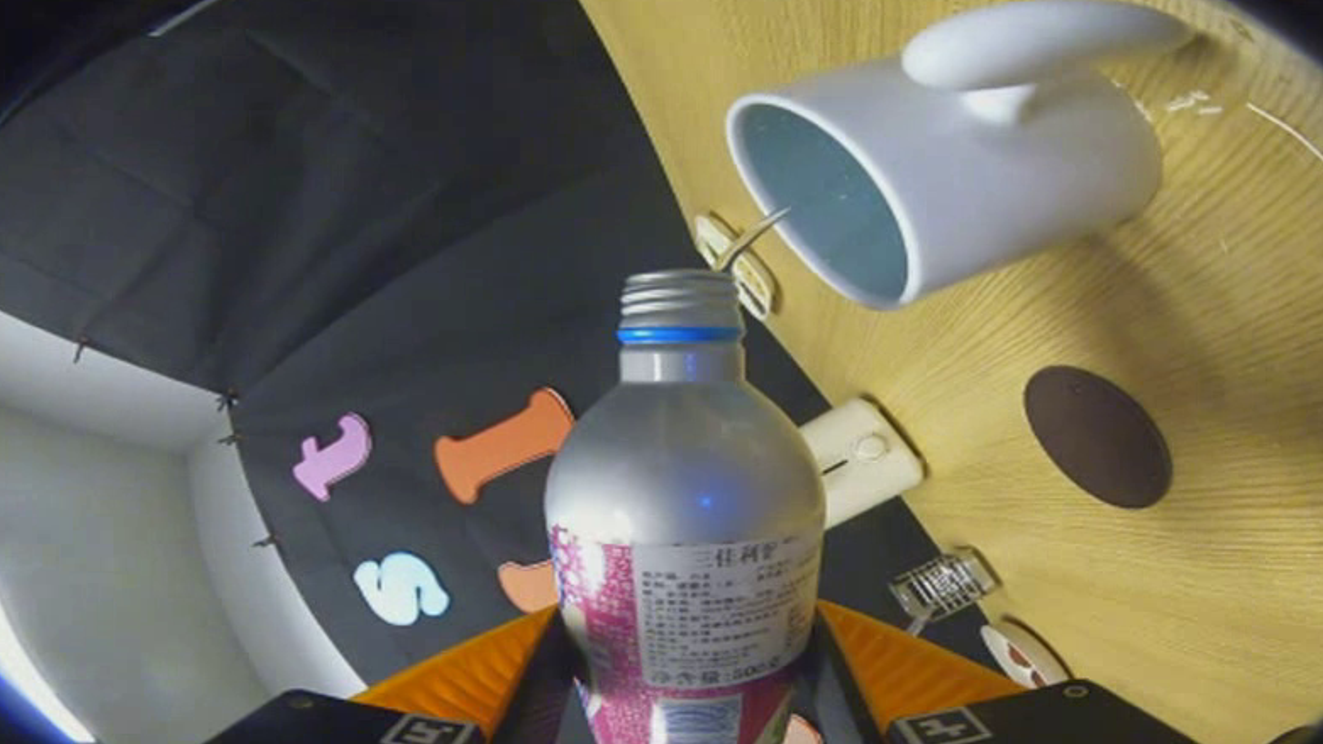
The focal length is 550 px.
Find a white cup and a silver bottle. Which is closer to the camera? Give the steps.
White cup: pixel (952, 155), depth ≈ 7.2 cm
Silver bottle: pixel (681, 499), depth ≈ 9.8 cm
Compare the depths: 7.2 < 9.8
Closer: white cup
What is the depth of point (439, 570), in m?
0.95
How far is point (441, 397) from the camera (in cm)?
98.5
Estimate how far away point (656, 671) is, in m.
0.10
